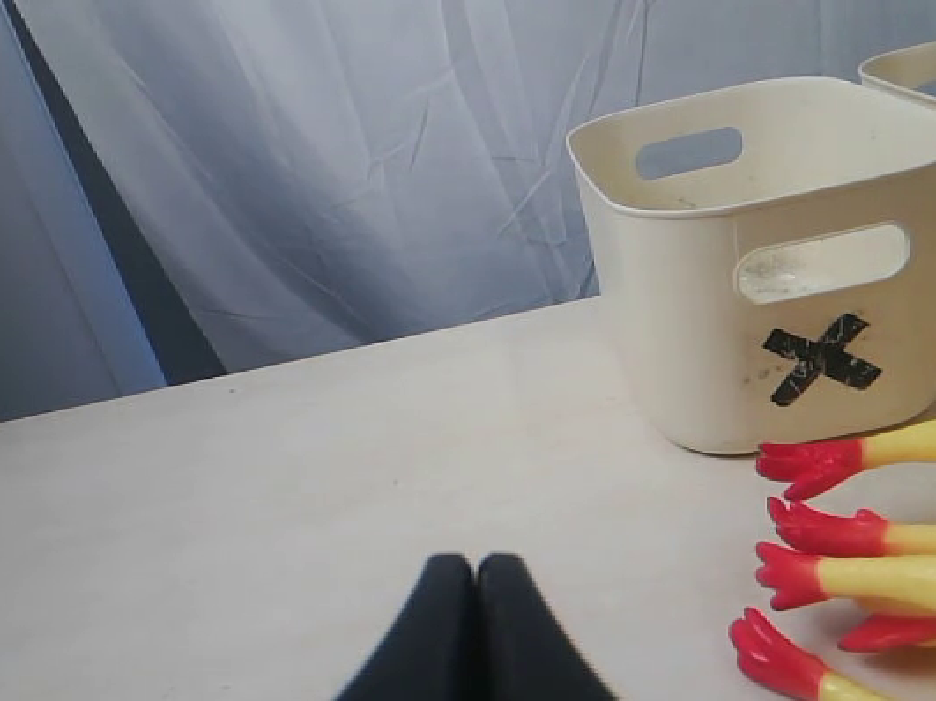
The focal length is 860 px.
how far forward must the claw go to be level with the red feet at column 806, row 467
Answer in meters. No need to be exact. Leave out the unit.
0.20
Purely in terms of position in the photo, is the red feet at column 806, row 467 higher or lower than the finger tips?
Higher.
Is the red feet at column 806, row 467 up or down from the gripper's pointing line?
down
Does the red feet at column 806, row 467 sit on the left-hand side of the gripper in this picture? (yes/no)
No.
